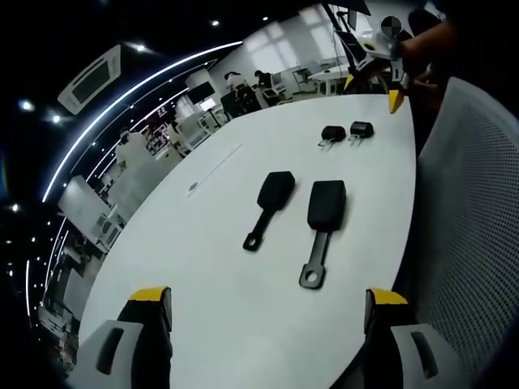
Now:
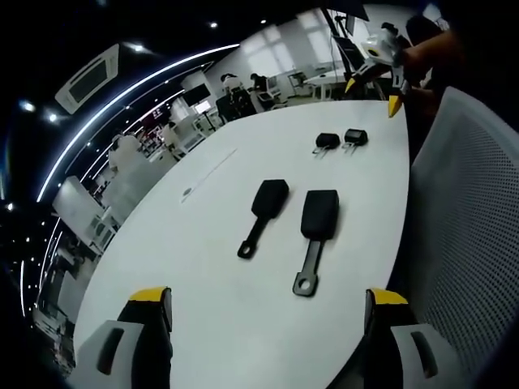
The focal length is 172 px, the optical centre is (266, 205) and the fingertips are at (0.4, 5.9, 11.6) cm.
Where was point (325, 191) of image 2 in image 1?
[332, 182]
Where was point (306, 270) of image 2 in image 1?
[313, 261]
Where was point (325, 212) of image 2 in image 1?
[332, 202]
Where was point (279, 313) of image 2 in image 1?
[285, 307]
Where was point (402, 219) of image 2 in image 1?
[410, 209]
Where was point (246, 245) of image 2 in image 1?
[252, 237]
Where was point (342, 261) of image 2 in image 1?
[350, 252]
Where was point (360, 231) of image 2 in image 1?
[368, 221]
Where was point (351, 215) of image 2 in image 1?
[358, 205]
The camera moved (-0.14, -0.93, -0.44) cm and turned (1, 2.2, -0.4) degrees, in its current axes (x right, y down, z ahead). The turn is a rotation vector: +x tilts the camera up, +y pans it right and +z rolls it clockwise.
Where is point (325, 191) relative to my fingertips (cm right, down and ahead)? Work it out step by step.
Same point in image 1: (332, 182)
Lens distortion: small
Corrected for the turn = (332, 182) rotated by (-1, -2.2, 0.4) degrees = (325, 186)
Disparity in y = 186 - 191 = -5 px, too small to triangulate
Estimated depth ≈ 25.3 cm
Right of the camera ≈ 9.1 cm
Down from the camera ≈ -2.2 cm
Offset = (right, down, depth) - fingertips = (9.1, -2.2, 25.3) - (0.4, 5.9, 11.6) = (8.7, -8.1, 13.7) cm
Would closing now pinch that exact spot? no
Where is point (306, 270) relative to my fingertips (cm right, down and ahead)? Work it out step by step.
Same point in image 1: (313, 261)
Lens distortion: small
Corrected for the turn = (313, 261) rotated by (-1, -2.2, 0.4) degrees = (306, 264)
Disparity in y = 264 - 270 = -6 px, too small to triangulate
Estimated depth ≈ 21.2 cm
Right of the camera ≈ 5.2 cm
Down from the camera ≈ 8.5 cm
Offset = (right, down, depth) - fingertips = (5.2, 8.5, 21.2) - (0.4, 5.9, 11.6) = (4.8, 2.6, 9.6) cm
Would closing now pinch that exact spot? no
